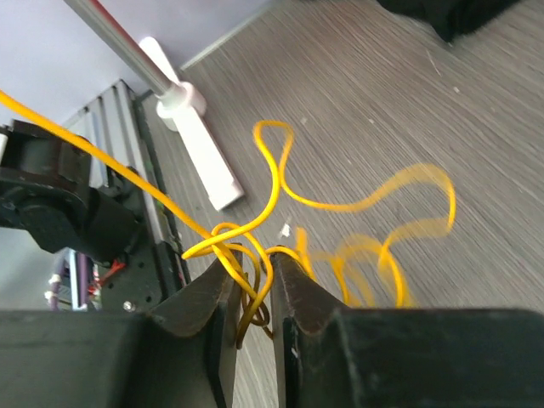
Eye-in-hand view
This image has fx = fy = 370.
depth of the spot at (87, 265)
A rough figure will do. Answer: Along the camera's viewing axis, the spot at (87, 265) is 41 centimetres out.
depth of the spot at (300, 199)
A rough figure will do. Answer: Along the camera's viewing axis, the spot at (300, 199) is 33 centimetres out.
depth of the spot at (405, 116)
A rough figure will do. Answer: Along the camera's viewing axis, the spot at (405, 116) is 33 centimetres out.
depth of the spot at (484, 77)
A rough figure will do. Answer: Along the camera's viewing axis, the spot at (484, 77) is 31 centimetres out.
depth of the spot at (59, 75)
A rough figure will do. Answer: Along the camera's viewing axis, the spot at (59, 75) is 55 centimetres out.
depth of the spot at (358, 211)
A rough figure will do. Answer: Along the camera's viewing axis, the spot at (358, 211) is 30 centimetres out.
Quick one: depth of the spot at (262, 24)? A rough figure will do. Answer: The camera is separated from the spot at (262, 24) by 49 centimetres.
